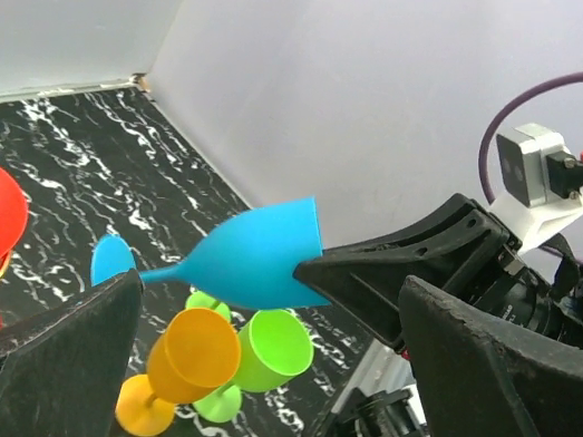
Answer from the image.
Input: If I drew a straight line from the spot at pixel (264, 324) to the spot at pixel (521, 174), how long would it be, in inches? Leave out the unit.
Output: 13.3
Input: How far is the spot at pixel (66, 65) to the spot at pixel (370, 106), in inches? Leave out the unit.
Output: 21.5
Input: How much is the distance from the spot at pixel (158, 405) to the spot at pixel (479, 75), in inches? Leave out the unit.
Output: 24.5
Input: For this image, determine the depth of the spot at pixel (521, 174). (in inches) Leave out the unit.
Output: 10.0
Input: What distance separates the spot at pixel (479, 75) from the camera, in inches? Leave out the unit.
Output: 25.2
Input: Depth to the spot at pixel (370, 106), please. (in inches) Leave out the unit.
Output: 29.0
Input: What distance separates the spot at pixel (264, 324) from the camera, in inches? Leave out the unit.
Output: 20.0
